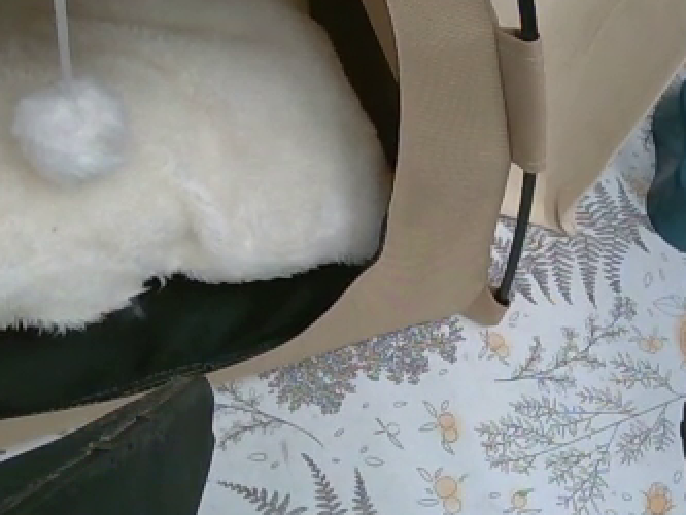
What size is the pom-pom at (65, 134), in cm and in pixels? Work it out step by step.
True size ≈ 3.9 cm
Endpoints: (22, 152), (124, 112)
Apparent size = √((124 − 22)² + (152 − 112)²) = 110 px
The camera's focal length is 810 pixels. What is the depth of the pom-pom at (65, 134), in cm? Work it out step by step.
Depth = focal length × true size ÷ apparent size = 810 × 3.9 ÷ 110 = 28.7 cm
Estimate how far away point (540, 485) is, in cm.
44.7
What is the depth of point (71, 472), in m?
0.097
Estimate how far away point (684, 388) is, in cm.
51.2
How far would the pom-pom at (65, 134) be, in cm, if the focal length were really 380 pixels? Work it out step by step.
Depth = focal length × true size ÷ apparent size = 380 × 3.9 ÷ 110 = 13.5 cm
